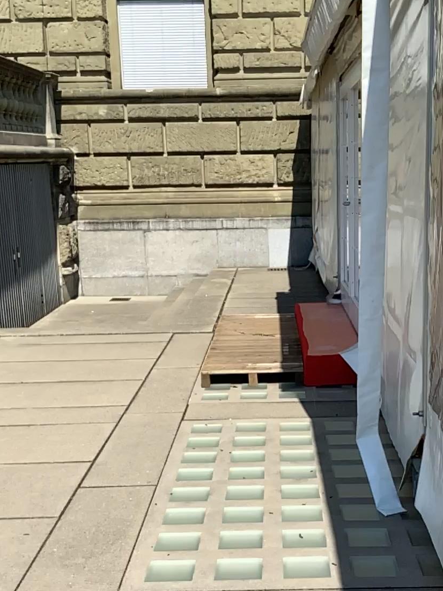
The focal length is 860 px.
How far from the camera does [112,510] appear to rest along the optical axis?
4015mm

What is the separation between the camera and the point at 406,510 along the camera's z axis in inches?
151

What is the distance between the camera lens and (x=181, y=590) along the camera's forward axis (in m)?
3.20

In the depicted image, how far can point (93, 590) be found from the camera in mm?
3218

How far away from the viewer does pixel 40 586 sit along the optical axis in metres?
3.27

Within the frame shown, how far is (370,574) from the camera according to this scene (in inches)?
128

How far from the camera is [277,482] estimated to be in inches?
171

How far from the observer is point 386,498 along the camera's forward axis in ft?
13.0

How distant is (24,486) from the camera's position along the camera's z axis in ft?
14.3
